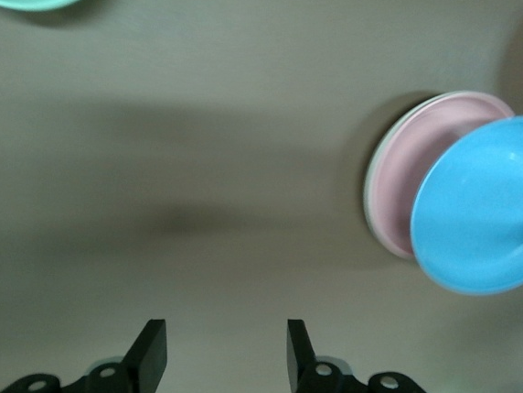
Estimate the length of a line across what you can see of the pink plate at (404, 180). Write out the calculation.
Physical size ≈ 18.6 cm
Edge pixels: (373, 232), (472, 92)
Apparent size = sqrt((472 - 373)^2 + (232 - 92)^2) = 171 px
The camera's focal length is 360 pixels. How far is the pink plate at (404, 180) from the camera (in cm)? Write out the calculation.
Distance from the camera = focal length * physical size / apparent size = 360 * 18.6 / 171 = 39.2 cm
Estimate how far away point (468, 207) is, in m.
0.423
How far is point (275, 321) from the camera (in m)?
0.455
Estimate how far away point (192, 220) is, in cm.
37.6
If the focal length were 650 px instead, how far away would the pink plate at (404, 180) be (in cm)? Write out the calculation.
Distance from the camera = focal length * physical size / apparent size = 650 * 18.6 / 171 = 70.7 cm
